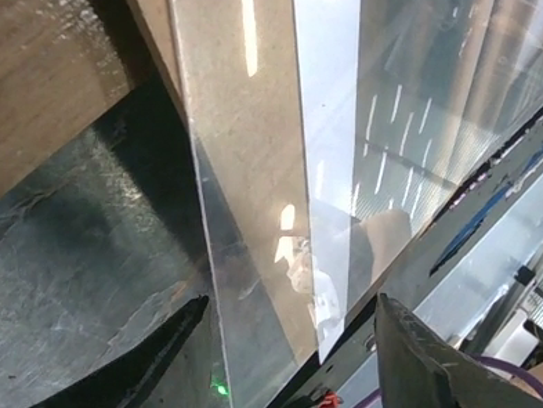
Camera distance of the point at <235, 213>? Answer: Roughly 115mm
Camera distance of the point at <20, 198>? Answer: Roughly 112mm
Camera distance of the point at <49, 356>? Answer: Roughly 147mm
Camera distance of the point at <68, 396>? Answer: Roughly 88mm
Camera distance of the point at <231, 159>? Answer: Roughly 102mm
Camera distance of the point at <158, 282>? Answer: Roughly 164mm
